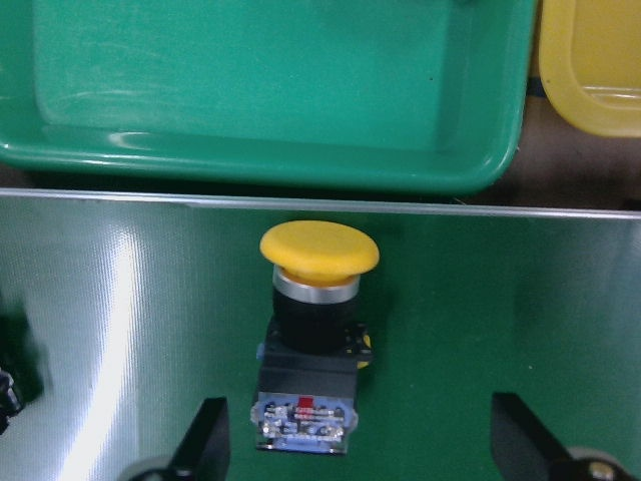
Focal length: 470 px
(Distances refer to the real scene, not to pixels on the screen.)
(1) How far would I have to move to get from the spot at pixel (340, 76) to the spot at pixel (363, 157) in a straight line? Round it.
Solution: 4 cm
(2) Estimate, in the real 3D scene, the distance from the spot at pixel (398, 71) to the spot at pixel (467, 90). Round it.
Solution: 3 cm
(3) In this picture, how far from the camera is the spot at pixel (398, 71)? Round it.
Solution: 23 cm
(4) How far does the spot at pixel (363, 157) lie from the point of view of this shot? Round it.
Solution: 22 cm
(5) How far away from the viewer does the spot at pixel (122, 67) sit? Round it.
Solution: 22 cm
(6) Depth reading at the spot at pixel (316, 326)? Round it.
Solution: 15 cm
